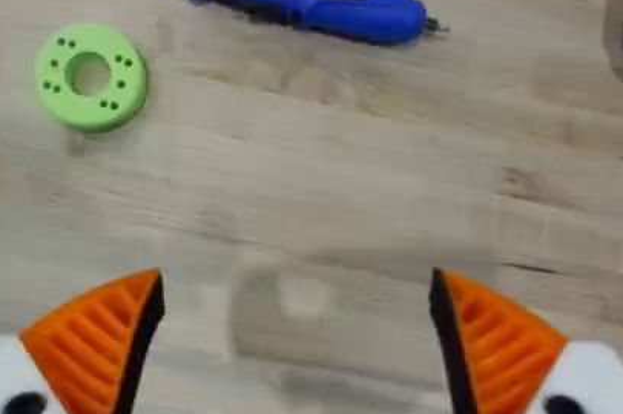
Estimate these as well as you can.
Query: Please check if the green disc's width goes beyond 40 millimetres.
Result: yes
